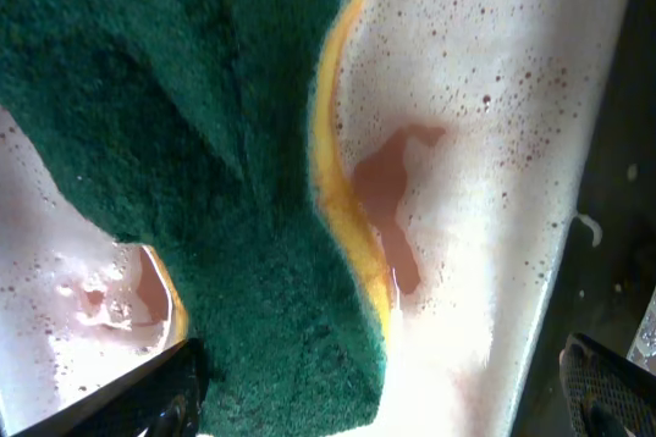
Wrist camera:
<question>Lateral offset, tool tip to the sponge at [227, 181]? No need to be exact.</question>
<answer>I'd say 33mm left.</answer>
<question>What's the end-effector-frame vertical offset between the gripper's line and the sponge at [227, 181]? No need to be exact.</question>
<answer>You need 42mm up.</answer>
